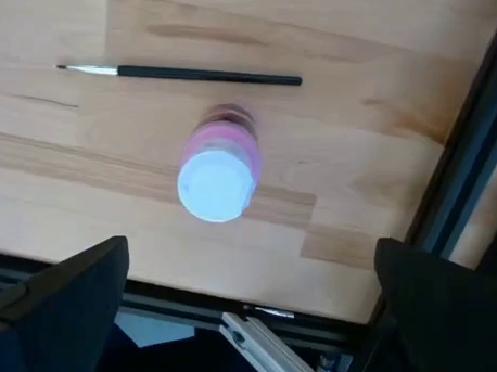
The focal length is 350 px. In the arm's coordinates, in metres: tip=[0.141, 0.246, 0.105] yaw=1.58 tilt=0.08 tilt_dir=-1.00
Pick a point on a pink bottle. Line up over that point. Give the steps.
Pink bottle: pixel (216, 172)
Spot straight below the gripper: (253, 147)
Gap right in the image ~ -0.014 m
Gap up in the image ~ 0.019 m, ignoring height (the point only appears below the landing spot because of the viewpoint)
Image right, in the arm's axes = (cos(yaw), sin(yaw)) = (cos(1.58), sin(1.58)) = (-0.009, 1.000)
Image up, in the arm's axes = (-sin(yaw), cos(yaw)) = (-1.000, -0.009)
Move = gap right * image right + gap up * image up = -0.014 * (-0.009, 1.000) + 0.019 * (-1.000, -0.009) = (-0.019, -0.014) m
Target = tip + move = (0.141, 0.246) + (-0.019, -0.014) = (0.122, 0.232) m
Length of the move = sqrt((-0.019)**2 + (-0.014)**2) = 0.024 m
Lined up before the move (within 0.02 m)? 0.024 >= 0.02, so no
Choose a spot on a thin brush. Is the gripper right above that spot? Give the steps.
Thin brush: pixel (192, 75)
Spot straight below the gripper: (253, 147)
Gap right in the image ~ -0.037 m
Gap up in the image ~ 0.042 m
Image right, in the arm's axes = (cos(yaw), sin(yaw)) = (cos(1.58), sin(1.58)) = (-0.009, 1.000)
Image up, in the arm's axes = (-sin(yaw), cos(yaw)) = (-1.000, -0.009)
Move = gap right * image right + gap up * image up = -0.037 * (-0.009, 1.000) + 0.042 * (-1.000, -0.009) = (-0.042, -0.037) m
Target = tip + move = (0.141, 0.246) + (-0.042, -0.037) = (0.099, 0.209) m
Length of the move = sqrt((-0.042)**2 + (-0.037)**2) = 0.056 m
Lined up (within 0.02 m)? 0.056 >= 0.02, so no
